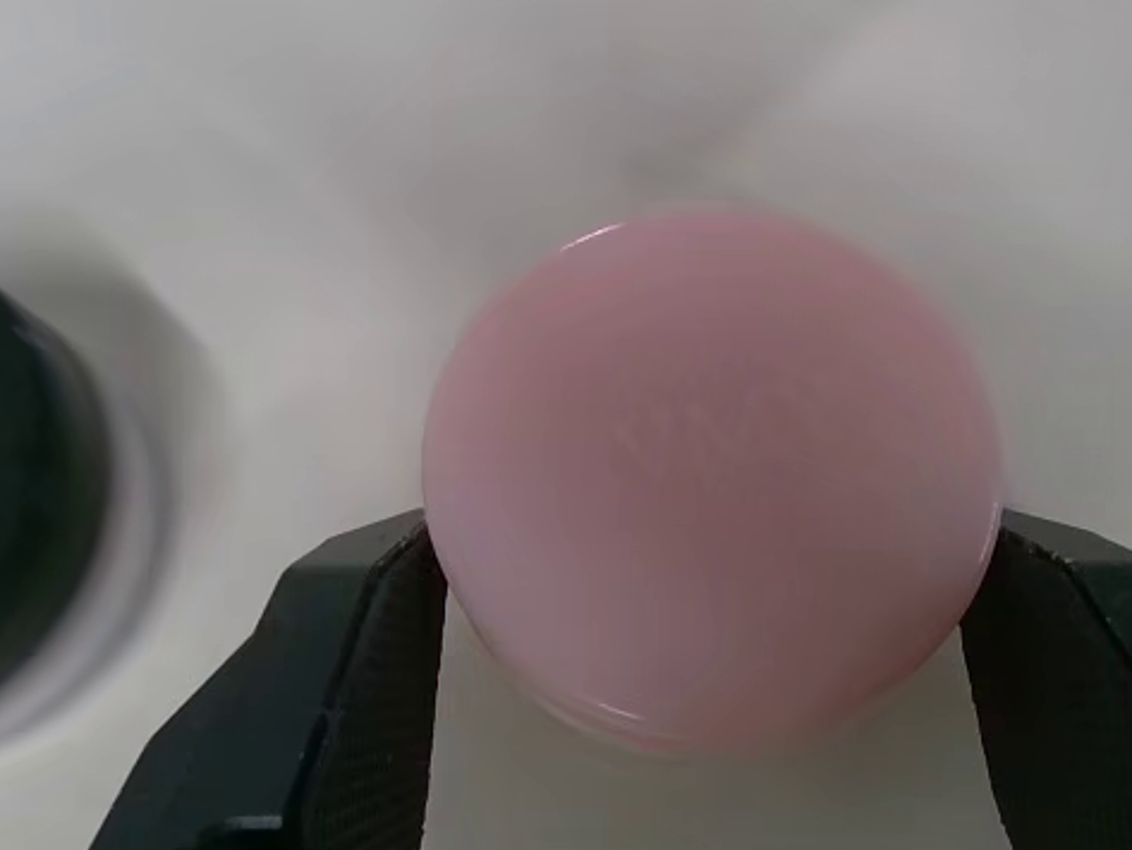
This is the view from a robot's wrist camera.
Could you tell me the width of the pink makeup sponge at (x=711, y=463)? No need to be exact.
roughly 5 centimetres
